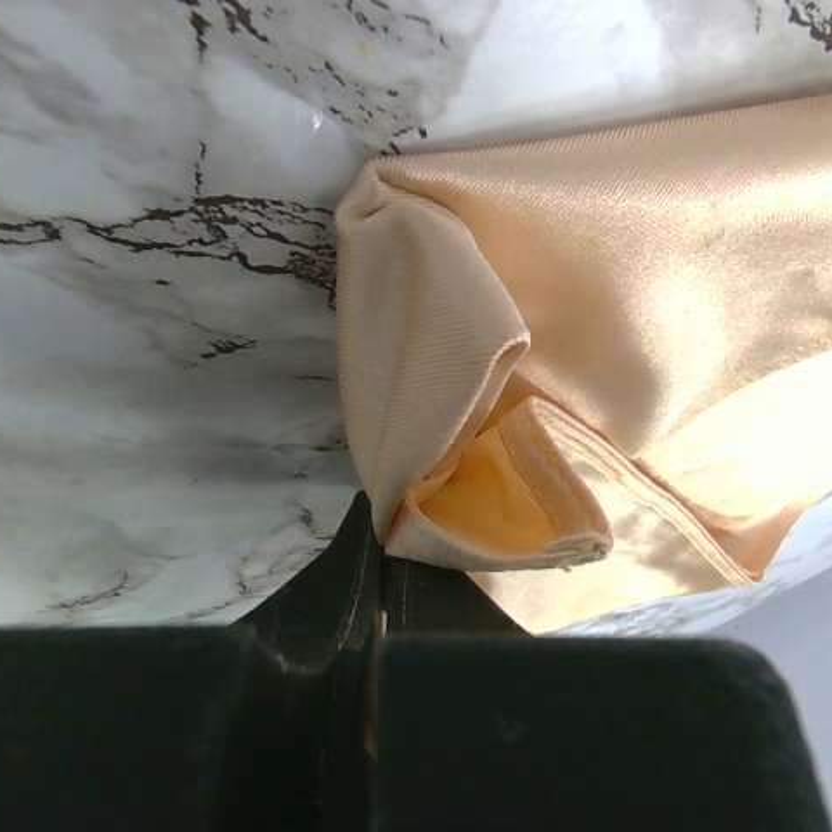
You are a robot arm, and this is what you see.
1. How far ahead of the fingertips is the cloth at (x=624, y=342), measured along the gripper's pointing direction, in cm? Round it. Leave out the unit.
1
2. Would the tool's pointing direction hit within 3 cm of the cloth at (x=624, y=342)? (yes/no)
No.
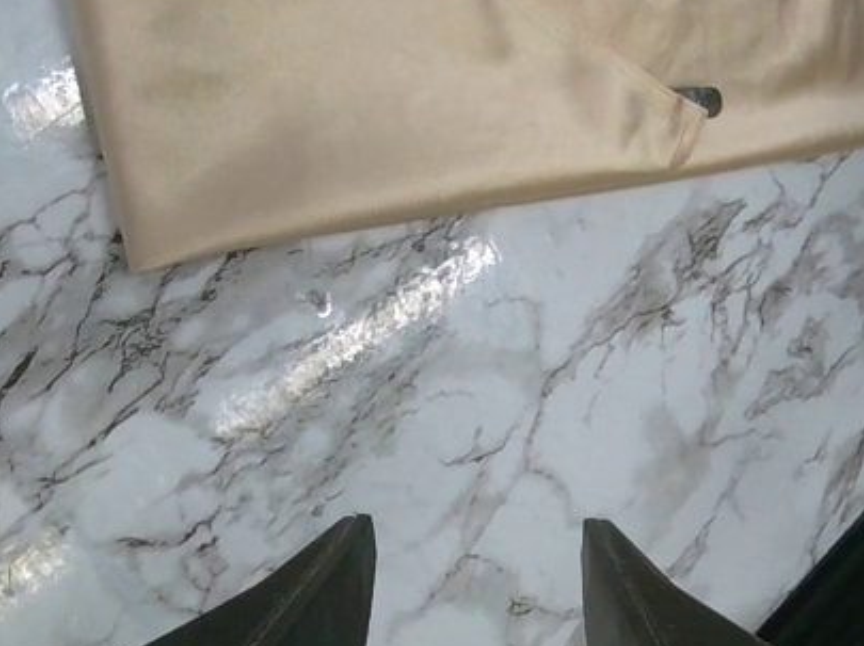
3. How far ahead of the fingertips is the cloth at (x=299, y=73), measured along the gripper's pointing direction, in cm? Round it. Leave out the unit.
16
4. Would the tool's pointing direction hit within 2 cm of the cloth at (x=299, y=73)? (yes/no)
No.
